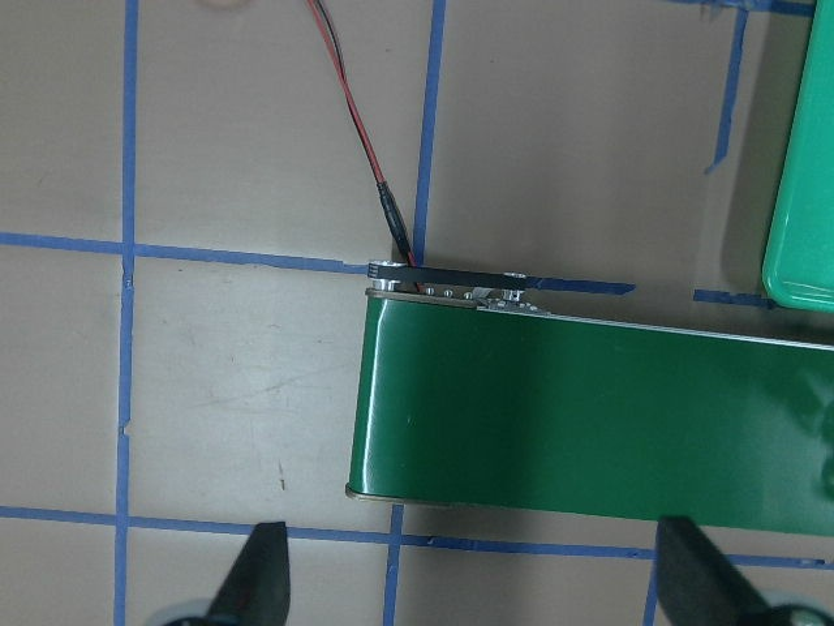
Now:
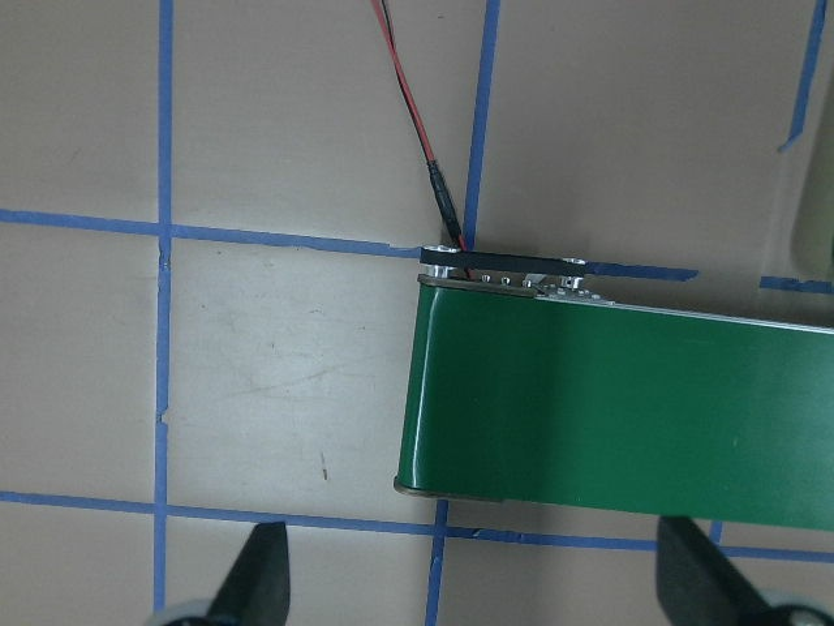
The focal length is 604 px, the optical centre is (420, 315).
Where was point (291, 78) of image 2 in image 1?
[248, 106]
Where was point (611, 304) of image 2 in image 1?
[548, 315]
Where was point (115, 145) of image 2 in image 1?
[81, 169]
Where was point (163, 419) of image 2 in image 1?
[125, 431]
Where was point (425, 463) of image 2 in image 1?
[375, 469]
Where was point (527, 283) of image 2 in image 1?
[469, 296]
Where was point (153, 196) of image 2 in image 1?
[117, 216]
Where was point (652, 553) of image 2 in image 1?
[605, 558]
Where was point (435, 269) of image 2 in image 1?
[382, 282]
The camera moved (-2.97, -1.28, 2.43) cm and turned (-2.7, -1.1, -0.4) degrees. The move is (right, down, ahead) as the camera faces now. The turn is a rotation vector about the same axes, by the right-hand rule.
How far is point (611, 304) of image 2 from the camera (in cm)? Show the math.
Same point in image 1: (548, 315)
Lens distortion: small
Without the rotation = (548, 315) rotated by (2.7, 1.1, 0.4) degrees = (560, 287)
Parallax in x = 560 − 611 = -51 px
Pixels from centre = 560 − 420 = 140 px
Depth = (focal length × move right − pixels from centre × move ahead) / parallax = (604 × (-2.97) − 140 × 2.43) / (-51) = (-1793.88 − 340.2) / (-51) = -2134.08 / (-51) = 41.8 cm
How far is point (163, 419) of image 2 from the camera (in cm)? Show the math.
Same point in image 1: (125, 431)
Lens distortion: small
Without the rotation = (125, 431) rotated by (2.7, 1.1, 0.4) degrees = (141, 399)
Parallax in x = 141 − 163 = -22 px
Pixels from centre = 141 − 420 = -279 px
Depth = (focal length × move right − pixels from centre × move ahead) / parallax = (604 × (-2.97) − (-279) × 2.43) / (-22) = (-1793.88 − (-677.97)) / (-22) = -1115.91 / (-22) = 50.7 cm
